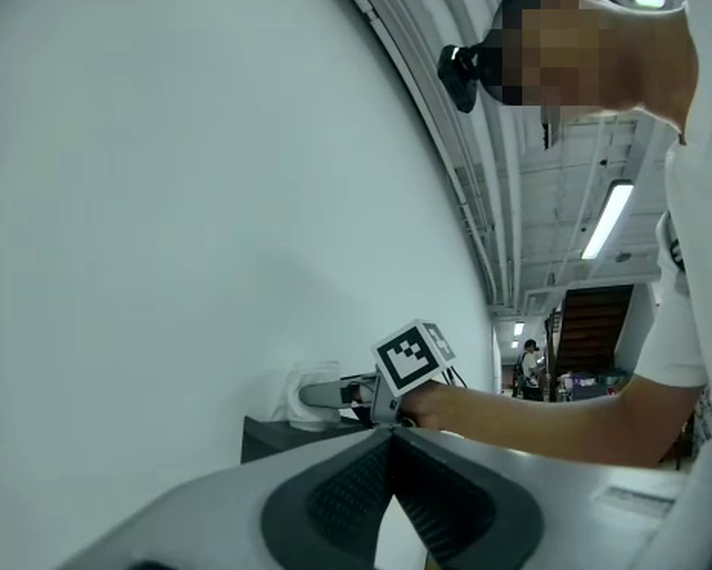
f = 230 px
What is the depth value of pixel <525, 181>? 1772 millimetres
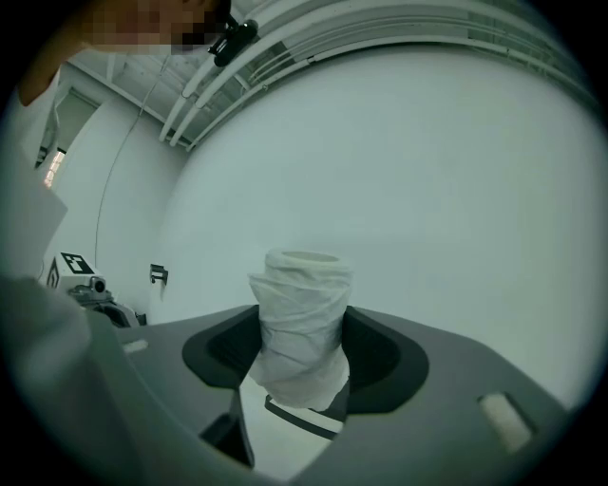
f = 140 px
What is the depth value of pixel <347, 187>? 303 millimetres
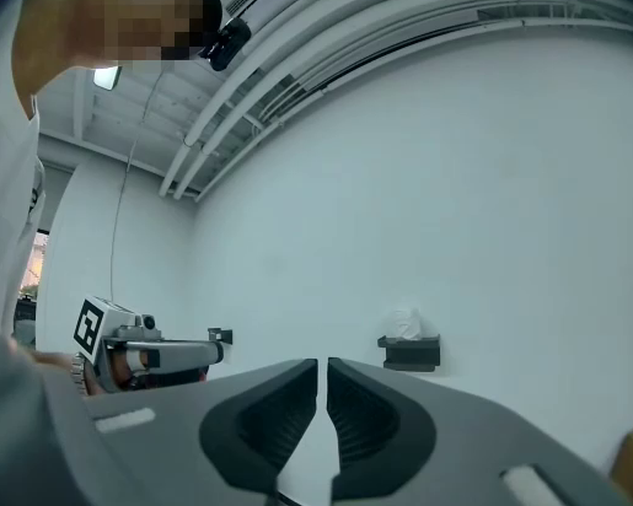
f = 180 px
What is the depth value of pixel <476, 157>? 515 millimetres
